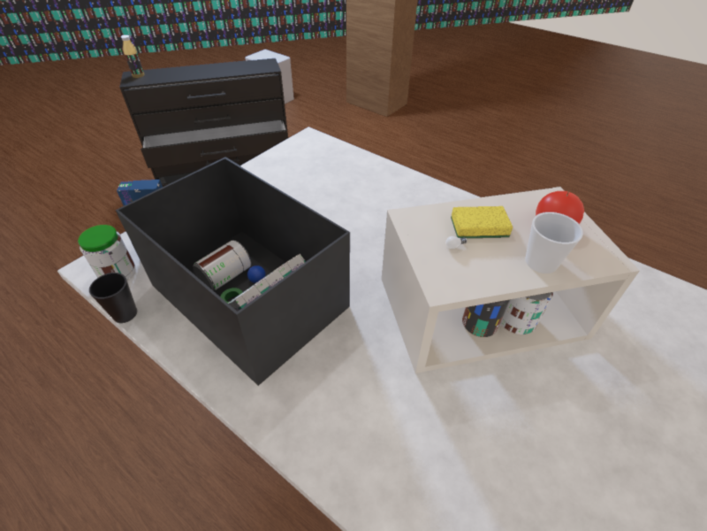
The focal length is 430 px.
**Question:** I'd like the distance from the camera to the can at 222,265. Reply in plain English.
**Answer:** The can at 222,265 sits 94.0 centimeters from the camera.

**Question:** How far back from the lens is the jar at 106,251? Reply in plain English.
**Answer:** The jar at 106,251 lies at roughly 91.9 centimeters from the camera.

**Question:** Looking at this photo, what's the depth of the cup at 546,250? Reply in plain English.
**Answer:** The camera sees the cup at 546,250 at a depth of 69.6 centimeters.

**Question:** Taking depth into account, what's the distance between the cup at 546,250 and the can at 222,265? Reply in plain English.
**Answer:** The 3D distance between the cup at 546,250 and the can at 222,265 comes to 65.2 centimeters.

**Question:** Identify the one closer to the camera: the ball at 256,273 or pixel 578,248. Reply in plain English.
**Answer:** From the camera's viewpoint, the closer of the ball at 256,273 and pixel 578,248 is pixel 578,248.

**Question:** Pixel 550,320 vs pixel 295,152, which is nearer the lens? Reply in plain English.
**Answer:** For pixel 550,320 versus pixel 295,152, closer to the camera is pixel 550,320.

